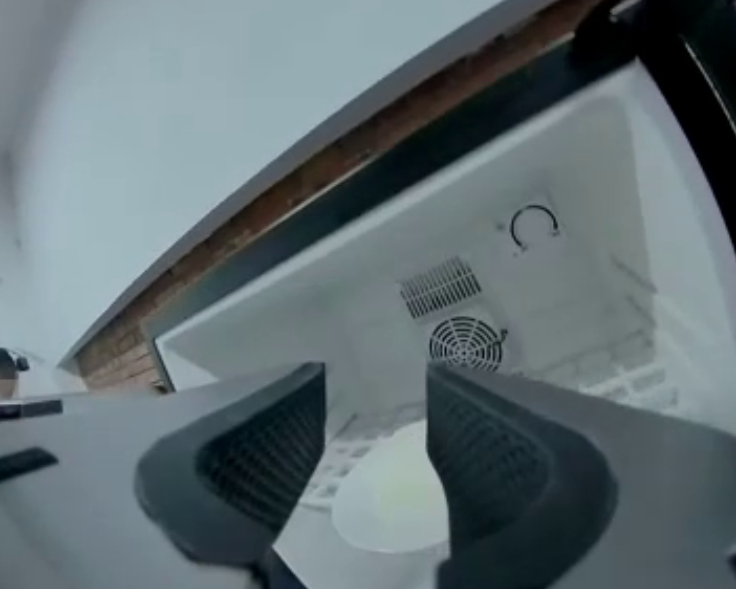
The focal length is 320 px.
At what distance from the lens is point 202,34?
1.583 feet

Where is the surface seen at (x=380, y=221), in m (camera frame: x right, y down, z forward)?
(0.006, -0.032, 0.140)

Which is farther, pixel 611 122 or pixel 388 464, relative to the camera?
pixel 388 464

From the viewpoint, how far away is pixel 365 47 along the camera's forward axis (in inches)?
14.67

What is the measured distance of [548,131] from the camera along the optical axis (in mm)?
103

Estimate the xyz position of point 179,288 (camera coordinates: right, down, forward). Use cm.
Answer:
(-59.3, 0.2, 93.3)

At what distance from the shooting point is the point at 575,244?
0.275m

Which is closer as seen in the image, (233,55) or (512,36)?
(512,36)

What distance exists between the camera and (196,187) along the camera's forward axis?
23.30 inches

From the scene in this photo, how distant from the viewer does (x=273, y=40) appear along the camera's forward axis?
0.426 meters

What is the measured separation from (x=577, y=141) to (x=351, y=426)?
0.393 m

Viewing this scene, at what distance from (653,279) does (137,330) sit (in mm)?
1495

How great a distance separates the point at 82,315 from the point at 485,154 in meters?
1.633

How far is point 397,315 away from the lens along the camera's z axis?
15.13 inches

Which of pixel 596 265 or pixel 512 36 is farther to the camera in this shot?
pixel 512 36

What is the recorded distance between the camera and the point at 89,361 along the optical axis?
5.313 feet

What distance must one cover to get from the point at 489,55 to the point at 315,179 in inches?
16.09
